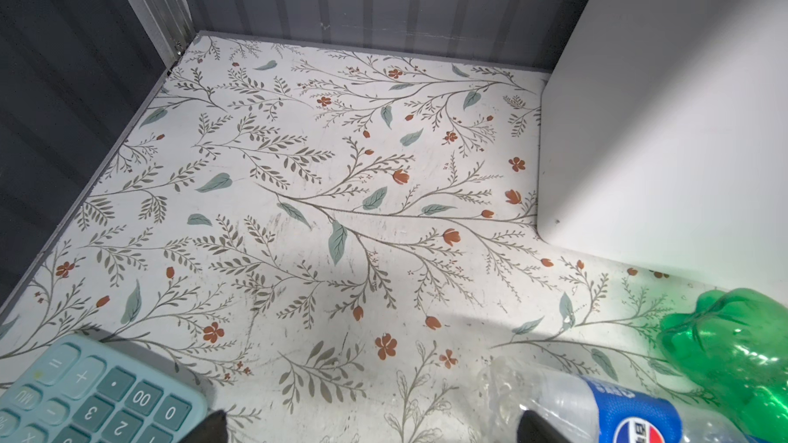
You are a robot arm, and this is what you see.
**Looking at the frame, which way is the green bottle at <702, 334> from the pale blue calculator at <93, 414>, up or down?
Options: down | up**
up

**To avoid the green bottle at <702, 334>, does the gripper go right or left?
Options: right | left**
left

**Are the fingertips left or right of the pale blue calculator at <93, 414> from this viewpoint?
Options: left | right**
right

